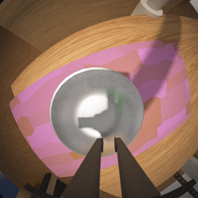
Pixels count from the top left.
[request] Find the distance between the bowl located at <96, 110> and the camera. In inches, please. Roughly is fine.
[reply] Around 8 in.
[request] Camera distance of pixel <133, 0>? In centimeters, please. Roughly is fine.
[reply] Approximately 33 cm.
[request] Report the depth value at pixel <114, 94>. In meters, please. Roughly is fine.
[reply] Approximately 0.19 m.
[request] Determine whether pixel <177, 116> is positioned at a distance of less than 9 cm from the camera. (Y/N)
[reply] N
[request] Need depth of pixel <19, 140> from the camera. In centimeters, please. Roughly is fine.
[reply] Maybe 88 cm.
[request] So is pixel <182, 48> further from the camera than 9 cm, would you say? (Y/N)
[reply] Y
